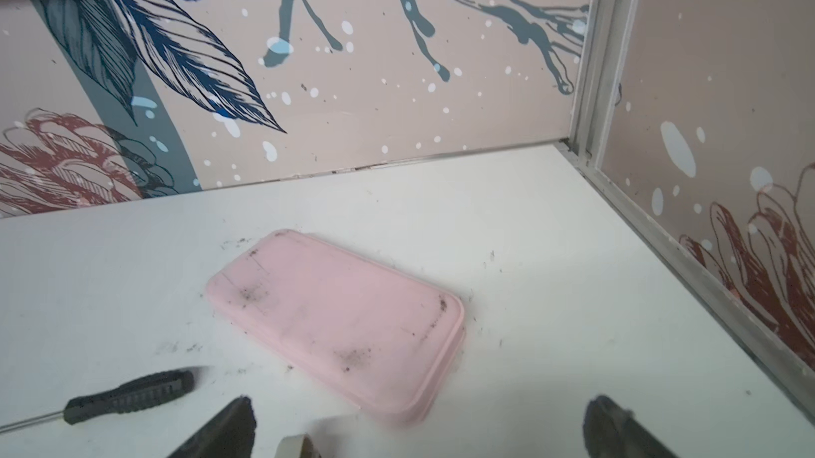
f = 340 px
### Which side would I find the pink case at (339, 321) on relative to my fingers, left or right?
left

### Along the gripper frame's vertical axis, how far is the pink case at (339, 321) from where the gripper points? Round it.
down: 7 cm

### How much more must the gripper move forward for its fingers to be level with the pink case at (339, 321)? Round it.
approx. 11 cm

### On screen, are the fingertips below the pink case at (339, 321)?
yes

